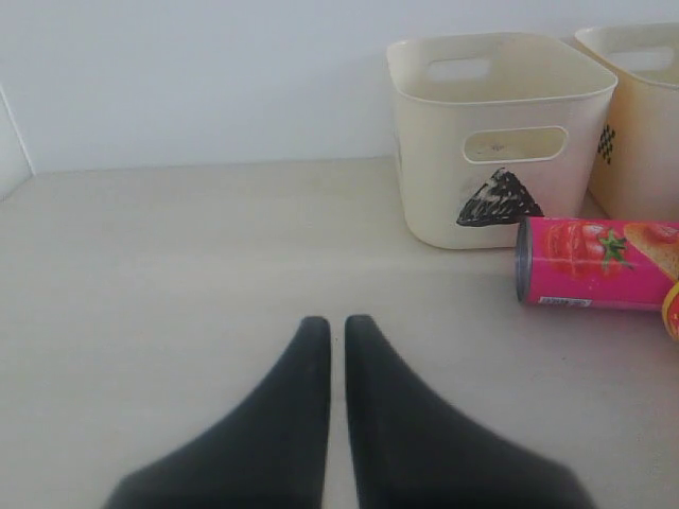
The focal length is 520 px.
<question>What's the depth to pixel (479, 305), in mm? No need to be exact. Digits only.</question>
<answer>419</answer>
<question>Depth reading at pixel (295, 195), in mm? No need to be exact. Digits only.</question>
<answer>613</answer>
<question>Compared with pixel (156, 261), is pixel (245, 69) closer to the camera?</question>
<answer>No.</answer>
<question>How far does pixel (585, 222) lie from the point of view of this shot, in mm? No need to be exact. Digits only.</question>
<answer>382</answer>
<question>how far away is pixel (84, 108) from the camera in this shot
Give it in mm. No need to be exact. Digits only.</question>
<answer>681</answer>
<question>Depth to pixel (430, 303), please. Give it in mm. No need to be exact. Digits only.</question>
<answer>425</answer>
